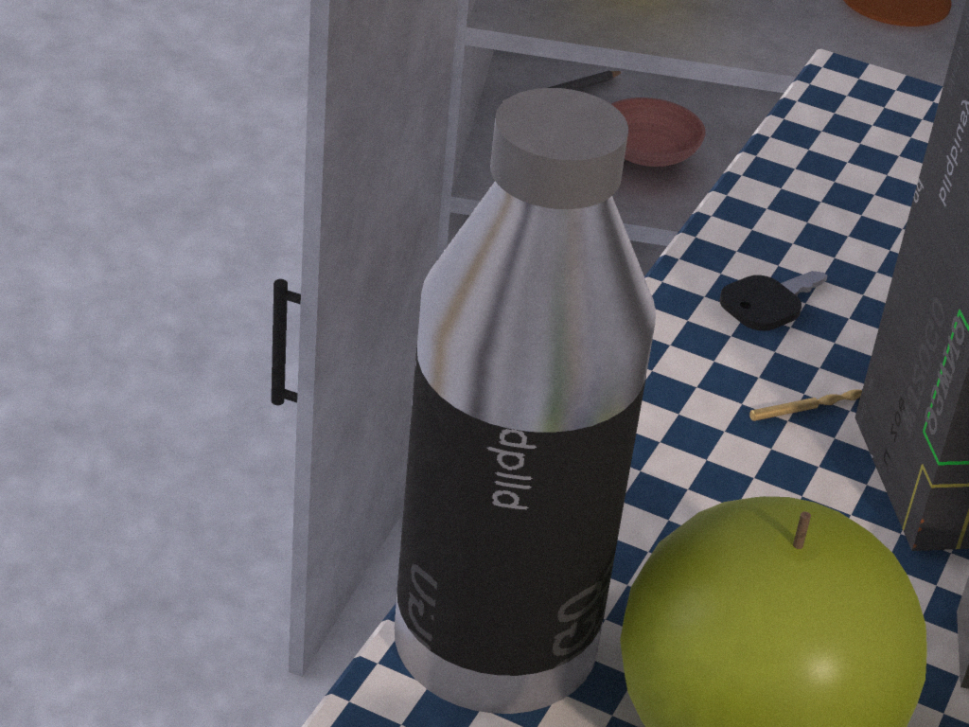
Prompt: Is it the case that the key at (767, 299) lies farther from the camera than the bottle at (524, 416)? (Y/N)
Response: Y

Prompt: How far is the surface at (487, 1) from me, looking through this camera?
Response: 169.3 centimeters

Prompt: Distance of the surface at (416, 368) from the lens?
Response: 48.3 centimeters

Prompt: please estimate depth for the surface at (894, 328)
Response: 59.8 centimeters

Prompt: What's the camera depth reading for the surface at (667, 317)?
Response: 66.8 centimeters

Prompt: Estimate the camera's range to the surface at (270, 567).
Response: 188.7 centimeters

